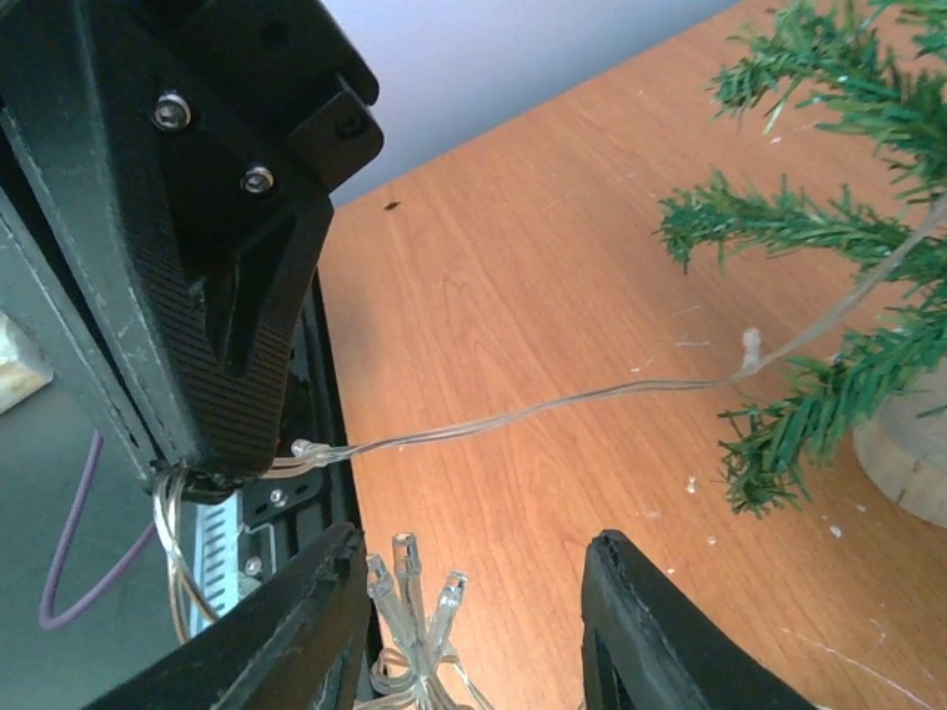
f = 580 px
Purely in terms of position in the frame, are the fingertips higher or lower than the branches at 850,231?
lower

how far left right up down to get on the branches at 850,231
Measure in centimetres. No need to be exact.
right 13 / up 2

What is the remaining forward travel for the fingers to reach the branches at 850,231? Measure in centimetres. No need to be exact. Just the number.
14

